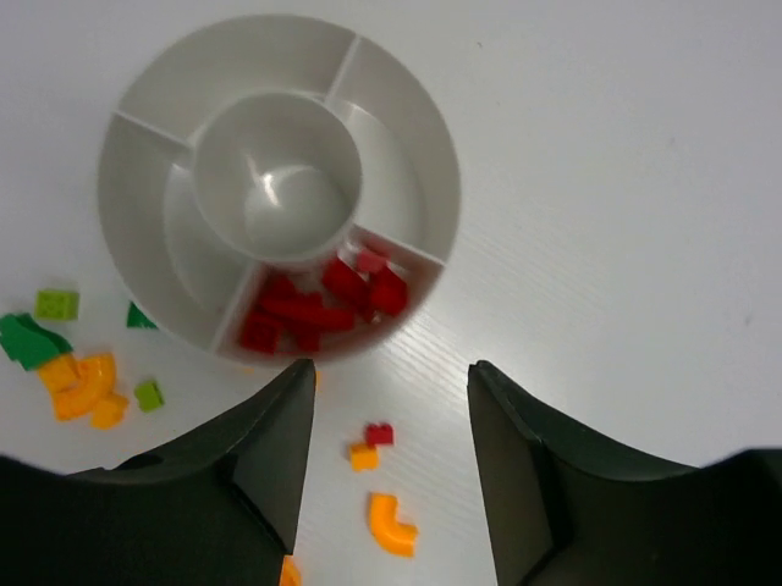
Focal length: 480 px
The lateral offset of the green brick seen at (55, 304) from the gripper fingertips is 18.5 cm left.
The side-to-side move that centers the gripper on the central cup seen at (275, 161) is 6.0 cm left.
